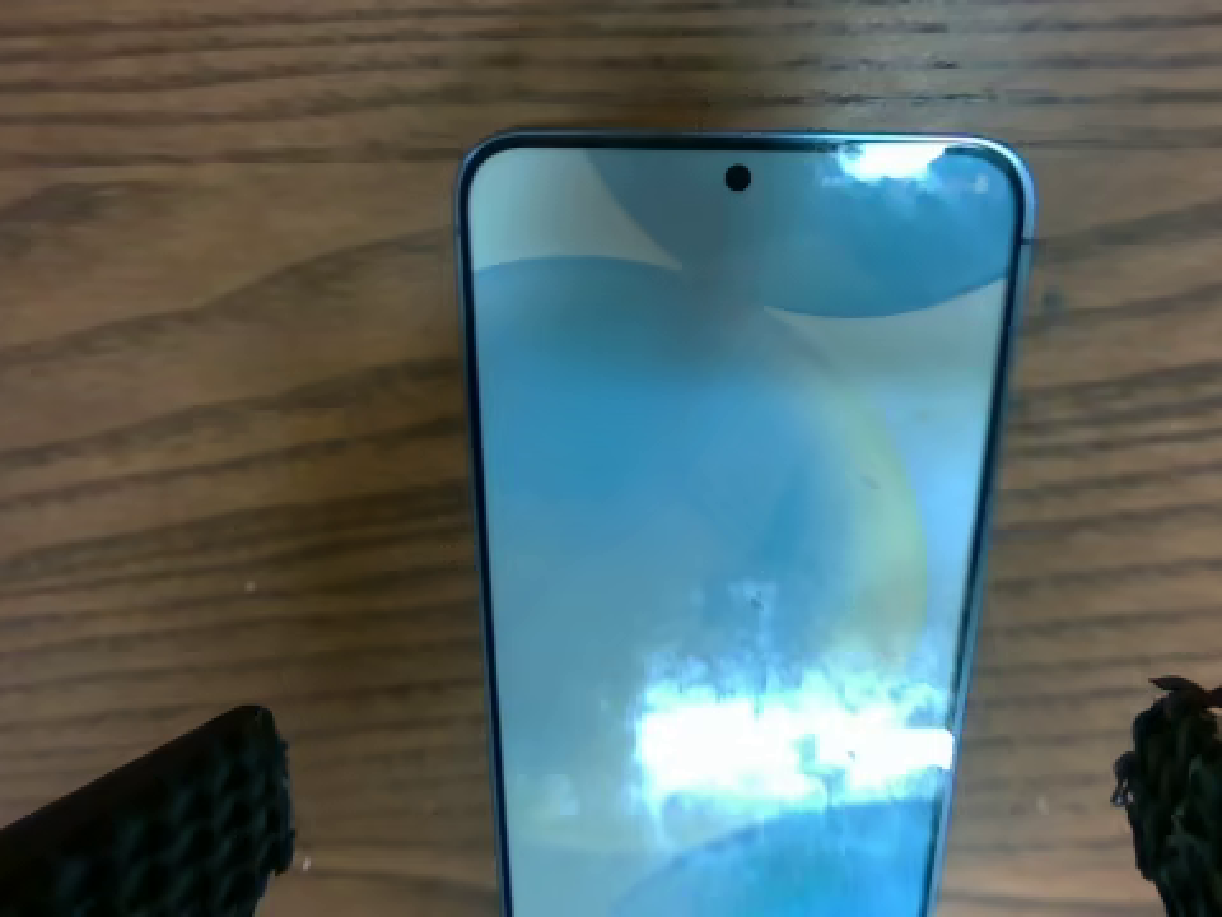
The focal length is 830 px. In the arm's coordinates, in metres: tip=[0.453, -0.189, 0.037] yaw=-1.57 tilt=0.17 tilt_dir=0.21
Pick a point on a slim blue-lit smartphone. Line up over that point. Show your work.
Slim blue-lit smartphone: pixel (734, 510)
Going straight down, the gripper lands at: (686, 622)
Error right in the picture: about 0.007 m
Error up in the picture: about 0.019 m
Picture right, in the arm's axes = (cos(yaw), sin(yaw)) = (cos(-1.57), sin(-1.57)) = (0.001, -1.000)
Picture up, in the arm's axes = (-sin(yaw), cos(yaw)) = (1.000, 0.001)
Move = error right * picture right + error up * picture up = 0.007 * (0.001, -1.000) + 0.019 * (1.000, 0.001) = (0.019, -0.007) m
New position = tip + move = (0.453, -0.189) + (0.019, -0.007) = (0.472, -0.196) m
Length of the move = sqrt(0.019^2 + (-0.007)^2) = 0.02025 m
Already lined up (within 0.02 m)? 0.02025 >= 0.02, so no
